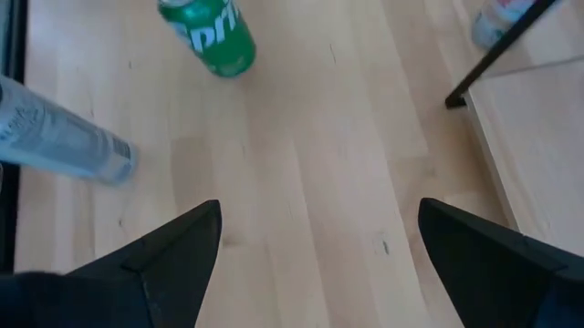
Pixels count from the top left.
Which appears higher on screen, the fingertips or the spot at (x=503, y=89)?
the spot at (x=503, y=89)
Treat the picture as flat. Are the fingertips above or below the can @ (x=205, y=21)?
below
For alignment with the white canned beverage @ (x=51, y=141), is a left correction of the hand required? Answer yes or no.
yes
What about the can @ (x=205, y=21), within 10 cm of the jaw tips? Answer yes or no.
no
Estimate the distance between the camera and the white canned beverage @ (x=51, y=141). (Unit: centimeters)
~22.8 cm
